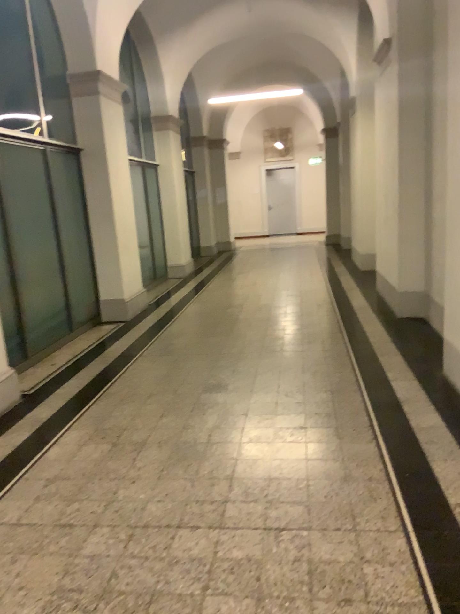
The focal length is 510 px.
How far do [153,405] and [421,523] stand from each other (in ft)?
6.84

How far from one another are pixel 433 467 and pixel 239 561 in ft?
3.84

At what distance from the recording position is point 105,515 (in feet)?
8.09

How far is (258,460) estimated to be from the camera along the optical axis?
286cm

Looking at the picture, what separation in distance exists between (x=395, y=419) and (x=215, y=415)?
1.19 metres

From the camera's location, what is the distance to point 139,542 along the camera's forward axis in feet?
7.40

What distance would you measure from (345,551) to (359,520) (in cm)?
22

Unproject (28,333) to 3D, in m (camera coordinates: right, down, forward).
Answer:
(-1.88, 0.31, 4.77)

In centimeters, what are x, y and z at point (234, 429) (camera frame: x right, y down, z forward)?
(4, 83, 327)

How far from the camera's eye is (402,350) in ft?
14.8

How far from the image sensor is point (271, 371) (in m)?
4.28

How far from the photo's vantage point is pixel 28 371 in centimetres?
443

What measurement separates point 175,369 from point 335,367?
1403mm

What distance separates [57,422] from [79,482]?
0.89m

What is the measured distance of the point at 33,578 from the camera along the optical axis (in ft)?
6.82

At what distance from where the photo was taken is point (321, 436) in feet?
10.2

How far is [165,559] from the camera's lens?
84.1 inches

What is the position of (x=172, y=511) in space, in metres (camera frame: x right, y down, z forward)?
(-0.27, 1.02, 2.46)
